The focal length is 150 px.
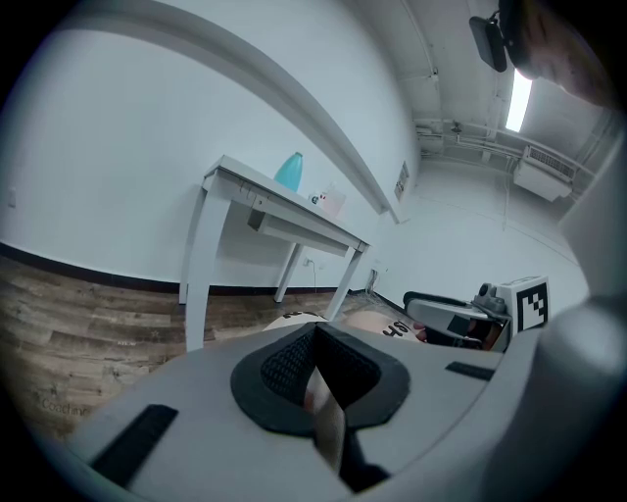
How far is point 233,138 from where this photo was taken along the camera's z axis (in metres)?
0.67

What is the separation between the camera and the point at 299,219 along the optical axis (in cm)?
44.0

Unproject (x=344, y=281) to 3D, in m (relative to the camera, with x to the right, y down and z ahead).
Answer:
(0.182, 0.185, 0.841)

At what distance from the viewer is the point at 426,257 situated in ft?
7.05

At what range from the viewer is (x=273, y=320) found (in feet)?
3.24

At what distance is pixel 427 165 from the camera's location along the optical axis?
7.518 ft

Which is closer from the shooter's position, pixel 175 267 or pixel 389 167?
pixel 175 267

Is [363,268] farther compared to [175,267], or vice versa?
[363,268]

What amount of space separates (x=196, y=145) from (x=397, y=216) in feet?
8.78

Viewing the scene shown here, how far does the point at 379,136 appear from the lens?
4.112 ft

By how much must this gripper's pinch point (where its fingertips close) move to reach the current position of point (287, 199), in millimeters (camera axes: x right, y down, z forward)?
(-73, -184, 256)

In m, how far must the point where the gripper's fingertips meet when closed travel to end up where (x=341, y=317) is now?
1.50

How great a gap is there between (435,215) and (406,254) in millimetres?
893

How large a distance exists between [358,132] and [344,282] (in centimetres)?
123.7

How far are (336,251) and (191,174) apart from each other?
2.883 ft

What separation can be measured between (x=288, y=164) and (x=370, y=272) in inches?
99.71

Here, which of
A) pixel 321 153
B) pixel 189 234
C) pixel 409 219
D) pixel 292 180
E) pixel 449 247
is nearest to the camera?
pixel 292 180

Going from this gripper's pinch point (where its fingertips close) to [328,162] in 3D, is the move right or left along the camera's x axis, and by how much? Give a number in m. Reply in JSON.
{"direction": "right", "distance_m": 0.128}

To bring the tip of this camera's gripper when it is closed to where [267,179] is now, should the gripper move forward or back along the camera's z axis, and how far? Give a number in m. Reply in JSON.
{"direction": "forward", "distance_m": 0.186}

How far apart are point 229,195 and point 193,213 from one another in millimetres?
521

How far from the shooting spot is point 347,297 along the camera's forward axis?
2.03 meters

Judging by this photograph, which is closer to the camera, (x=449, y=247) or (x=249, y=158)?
(x=249, y=158)

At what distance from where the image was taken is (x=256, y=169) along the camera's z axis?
2.713 ft

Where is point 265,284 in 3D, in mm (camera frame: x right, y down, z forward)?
(-399, 294, 1206)

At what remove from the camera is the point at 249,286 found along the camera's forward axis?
1.10m

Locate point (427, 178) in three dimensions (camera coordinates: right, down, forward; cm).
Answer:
(221.5, -138.1, 228.1)

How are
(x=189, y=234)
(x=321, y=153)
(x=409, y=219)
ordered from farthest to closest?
(x=409, y=219), (x=321, y=153), (x=189, y=234)
